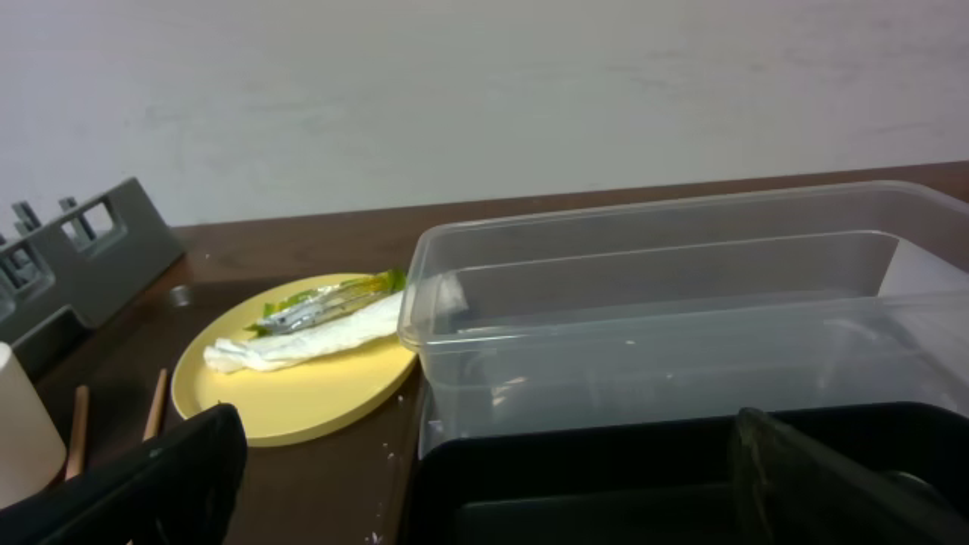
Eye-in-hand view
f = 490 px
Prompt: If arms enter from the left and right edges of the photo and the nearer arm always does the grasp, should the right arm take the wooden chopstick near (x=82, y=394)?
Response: no

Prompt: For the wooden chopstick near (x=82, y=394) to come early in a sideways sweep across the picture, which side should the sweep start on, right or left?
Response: left

